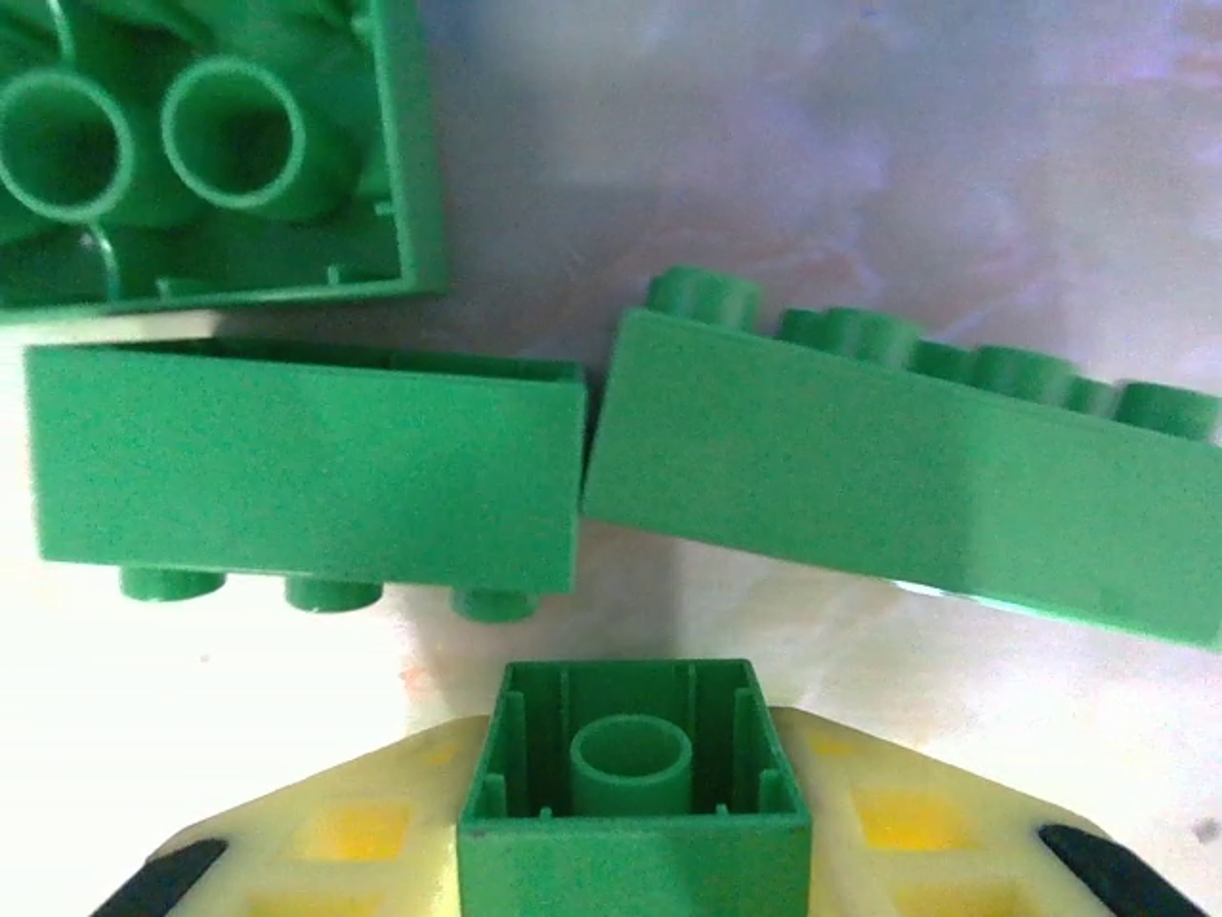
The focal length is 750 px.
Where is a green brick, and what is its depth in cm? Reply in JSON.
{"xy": [634, 791], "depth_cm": 7.3}
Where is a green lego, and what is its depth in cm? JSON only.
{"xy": [850, 444], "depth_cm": 6.5}
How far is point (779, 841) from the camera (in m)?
0.06
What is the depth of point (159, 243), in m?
0.08
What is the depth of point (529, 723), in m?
0.09
